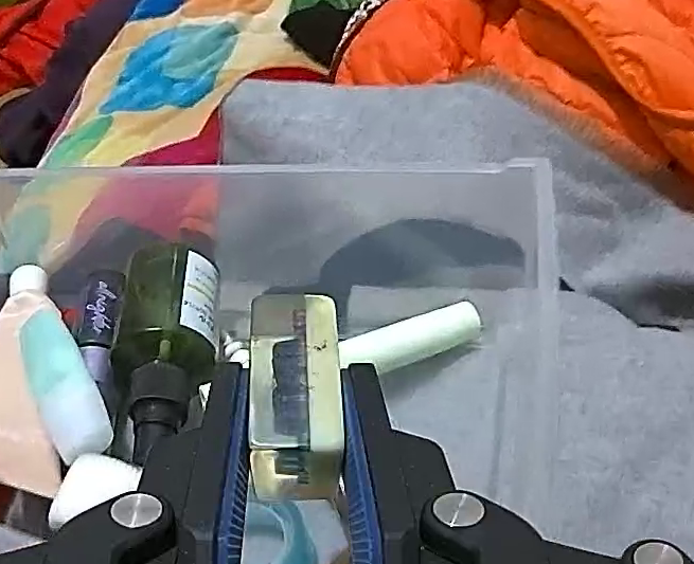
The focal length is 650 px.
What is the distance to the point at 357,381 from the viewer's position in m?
0.12

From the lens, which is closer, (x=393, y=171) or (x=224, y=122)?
(x=393, y=171)

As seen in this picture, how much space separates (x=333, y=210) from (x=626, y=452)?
0.448ft

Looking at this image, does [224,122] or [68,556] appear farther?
[224,122]

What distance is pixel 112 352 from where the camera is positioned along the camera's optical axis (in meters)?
0.23

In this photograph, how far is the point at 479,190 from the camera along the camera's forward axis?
0.22 metres

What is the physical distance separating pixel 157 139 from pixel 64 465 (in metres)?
0.39

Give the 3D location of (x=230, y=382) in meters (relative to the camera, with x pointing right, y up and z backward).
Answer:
(-0.020, -0.018, -0.114)

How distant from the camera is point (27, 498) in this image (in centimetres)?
20.0

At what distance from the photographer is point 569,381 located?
0.23 metres

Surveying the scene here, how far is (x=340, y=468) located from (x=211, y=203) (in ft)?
0.53

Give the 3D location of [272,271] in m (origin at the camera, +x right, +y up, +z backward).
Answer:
(-0.030, 0.004, -0.267)

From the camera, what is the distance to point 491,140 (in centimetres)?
35.8

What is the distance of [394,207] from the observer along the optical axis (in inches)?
9.22

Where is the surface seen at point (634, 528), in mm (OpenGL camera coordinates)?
(92, -79, -183)

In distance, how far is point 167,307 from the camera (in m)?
0.23

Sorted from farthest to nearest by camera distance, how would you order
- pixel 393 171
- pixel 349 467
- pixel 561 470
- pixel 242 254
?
pixel 242 254 > pixel 393 171 > pixel 561 470 > pixel 349 467

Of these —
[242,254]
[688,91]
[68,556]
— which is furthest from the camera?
[688,91]

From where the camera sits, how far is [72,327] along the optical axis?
252 mm

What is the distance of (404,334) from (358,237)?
4.1cm

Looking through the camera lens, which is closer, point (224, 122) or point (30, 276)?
point (30, 276)

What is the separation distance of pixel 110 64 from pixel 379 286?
0.54 m

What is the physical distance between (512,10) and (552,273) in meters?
0.32
